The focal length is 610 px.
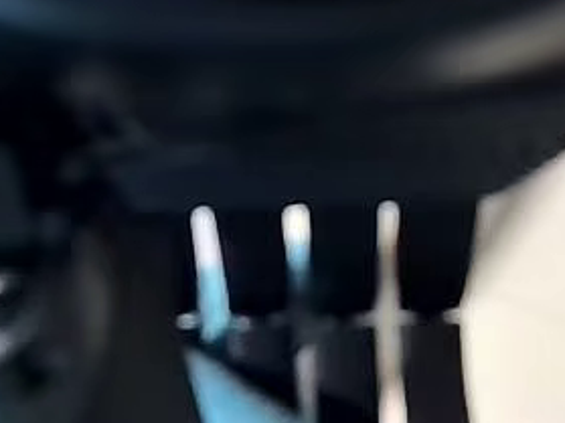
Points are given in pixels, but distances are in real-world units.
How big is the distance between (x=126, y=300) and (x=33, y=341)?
0.01 metres

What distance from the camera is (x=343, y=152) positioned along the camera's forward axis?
0.07 meters

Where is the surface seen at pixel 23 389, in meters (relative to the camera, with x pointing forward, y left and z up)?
(0.061, 0.026, -0.018)

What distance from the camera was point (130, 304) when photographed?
0.07 meters

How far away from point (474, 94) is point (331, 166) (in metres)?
0.02

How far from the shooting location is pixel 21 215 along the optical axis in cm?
6.3

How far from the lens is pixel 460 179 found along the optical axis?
70mm

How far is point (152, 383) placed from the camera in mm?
73

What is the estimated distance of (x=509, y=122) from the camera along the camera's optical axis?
0.208 ft

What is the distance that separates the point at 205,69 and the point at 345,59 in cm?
1.2

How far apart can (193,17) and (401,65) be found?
1.9cm

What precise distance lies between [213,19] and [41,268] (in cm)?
3.0

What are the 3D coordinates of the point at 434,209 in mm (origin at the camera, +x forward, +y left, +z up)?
(105, -26, 0)

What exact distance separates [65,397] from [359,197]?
0.129 ft

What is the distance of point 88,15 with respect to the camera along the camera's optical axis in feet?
0.18

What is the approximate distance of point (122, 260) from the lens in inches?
2.74

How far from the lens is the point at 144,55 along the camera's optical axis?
0.06 m

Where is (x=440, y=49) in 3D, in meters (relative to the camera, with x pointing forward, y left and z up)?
(0.057, -0.014, 0.014)
